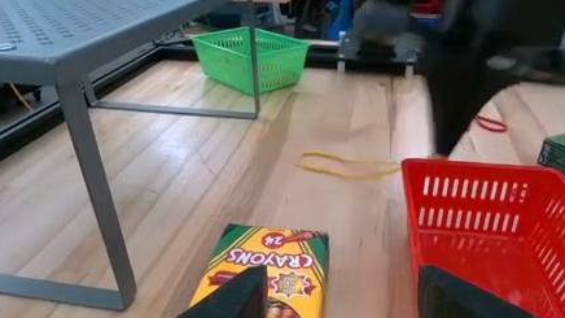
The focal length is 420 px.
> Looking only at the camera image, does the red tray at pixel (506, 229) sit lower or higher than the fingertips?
higher
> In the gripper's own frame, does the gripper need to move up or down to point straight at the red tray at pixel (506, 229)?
down
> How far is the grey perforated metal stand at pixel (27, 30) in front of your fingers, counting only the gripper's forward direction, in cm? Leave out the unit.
14.2
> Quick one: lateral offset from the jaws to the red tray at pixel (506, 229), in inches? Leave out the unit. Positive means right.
5.6
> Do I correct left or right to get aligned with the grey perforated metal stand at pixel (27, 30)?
left
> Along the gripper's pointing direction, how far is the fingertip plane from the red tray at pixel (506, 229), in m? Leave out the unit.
0.202
